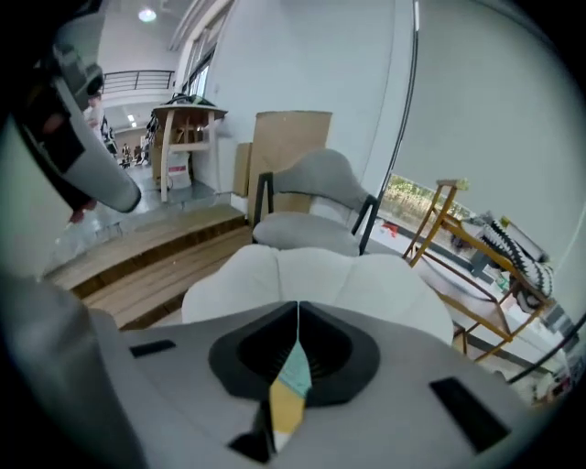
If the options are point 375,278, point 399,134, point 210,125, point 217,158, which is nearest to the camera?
point 375,278

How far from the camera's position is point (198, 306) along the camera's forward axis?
14.17 inches

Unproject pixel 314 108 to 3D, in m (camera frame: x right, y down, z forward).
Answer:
(0.114, -0.768, 0.669)

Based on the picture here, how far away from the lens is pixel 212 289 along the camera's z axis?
15.52 inches

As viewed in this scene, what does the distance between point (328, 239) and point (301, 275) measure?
176mm

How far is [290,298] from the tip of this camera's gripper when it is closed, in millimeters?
371

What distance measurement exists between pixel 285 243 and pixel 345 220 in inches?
18.65

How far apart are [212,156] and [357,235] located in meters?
1.324

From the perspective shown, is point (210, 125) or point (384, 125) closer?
point (384, 125)

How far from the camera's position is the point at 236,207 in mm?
1277

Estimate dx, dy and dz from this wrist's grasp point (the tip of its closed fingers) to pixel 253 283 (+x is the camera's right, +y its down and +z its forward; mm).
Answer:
(-131, 109, 315)

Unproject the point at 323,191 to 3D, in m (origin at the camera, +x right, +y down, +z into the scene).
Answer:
(0.159, -0.240, 0.763)

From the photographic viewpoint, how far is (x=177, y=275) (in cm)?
61.6

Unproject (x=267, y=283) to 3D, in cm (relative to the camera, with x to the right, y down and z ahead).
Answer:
(-9.3, 16.5, 43.6)

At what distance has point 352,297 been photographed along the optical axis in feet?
1.263

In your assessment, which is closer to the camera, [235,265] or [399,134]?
[235,265]

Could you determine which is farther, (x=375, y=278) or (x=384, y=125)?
(x=384, y=125)

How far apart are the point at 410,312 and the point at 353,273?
0.214 meters

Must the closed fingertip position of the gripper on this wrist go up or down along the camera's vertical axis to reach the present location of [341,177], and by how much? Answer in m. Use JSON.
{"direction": "up", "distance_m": 0.352}

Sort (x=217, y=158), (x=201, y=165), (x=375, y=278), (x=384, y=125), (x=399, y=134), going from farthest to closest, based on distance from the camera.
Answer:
(x=201, y=165)
(x=217, y=158)
(x=399, y=134)
(x=384, y=125)
(x=375, y=278)

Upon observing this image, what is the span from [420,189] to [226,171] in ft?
5.164

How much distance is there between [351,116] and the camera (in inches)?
23.03

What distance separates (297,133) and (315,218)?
1.840ft

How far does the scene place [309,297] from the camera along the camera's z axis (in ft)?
1.393

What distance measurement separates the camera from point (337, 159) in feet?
2.212

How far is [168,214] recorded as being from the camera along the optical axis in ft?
2.901

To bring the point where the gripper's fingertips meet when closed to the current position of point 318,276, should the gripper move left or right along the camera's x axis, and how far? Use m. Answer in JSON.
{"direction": "right", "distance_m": 0.077}
